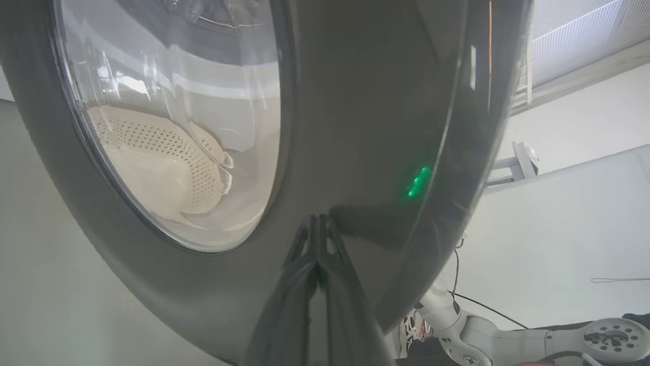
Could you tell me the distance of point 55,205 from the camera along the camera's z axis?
0.428 m

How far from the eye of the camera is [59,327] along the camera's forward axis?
37.3 cm

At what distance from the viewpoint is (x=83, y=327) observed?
39.2 cm

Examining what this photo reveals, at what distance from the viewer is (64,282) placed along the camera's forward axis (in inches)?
15.75

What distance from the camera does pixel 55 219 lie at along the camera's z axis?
424 millimetres

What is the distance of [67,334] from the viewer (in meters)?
0.375

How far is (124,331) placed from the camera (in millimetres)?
429
